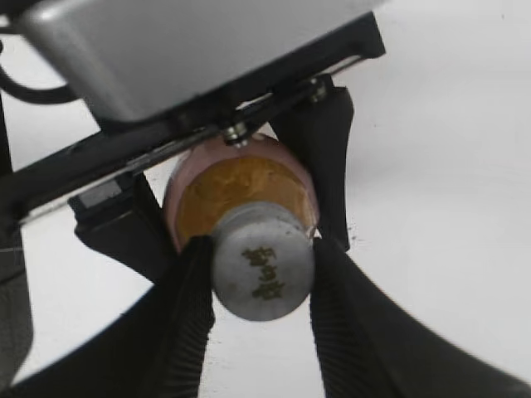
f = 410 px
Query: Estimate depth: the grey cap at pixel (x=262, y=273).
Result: approximately 10 centimeters
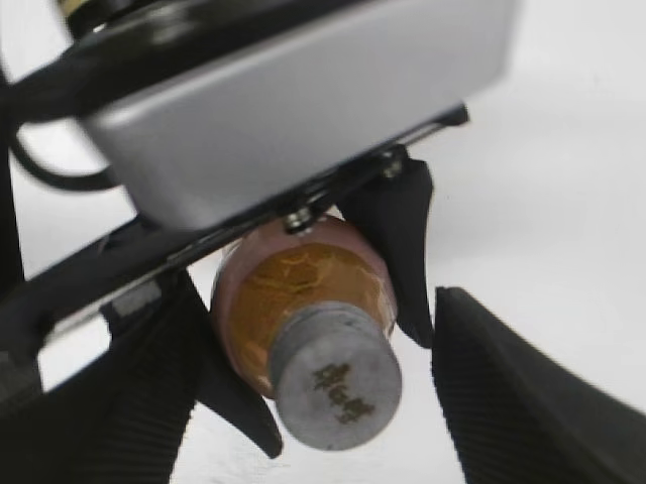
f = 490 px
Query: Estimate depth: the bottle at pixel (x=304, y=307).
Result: approximately 12 centimeters
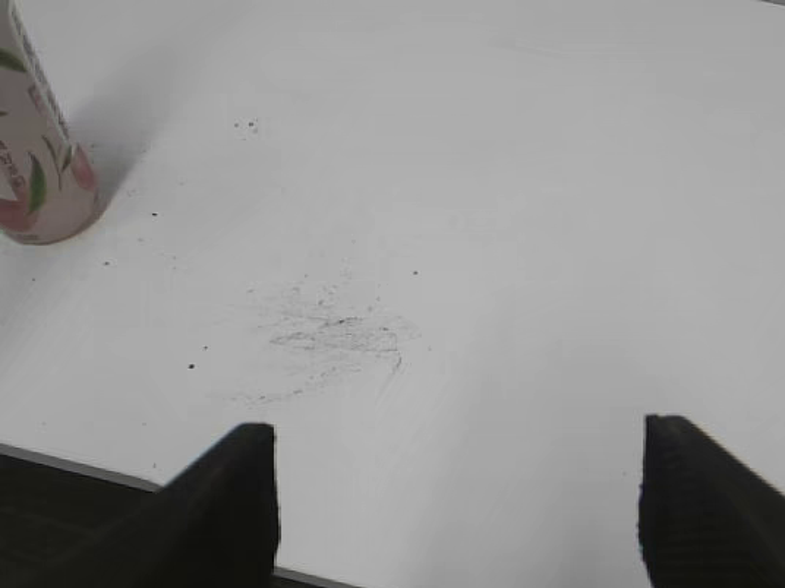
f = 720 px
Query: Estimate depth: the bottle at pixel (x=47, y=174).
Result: approximately 40 centimeters
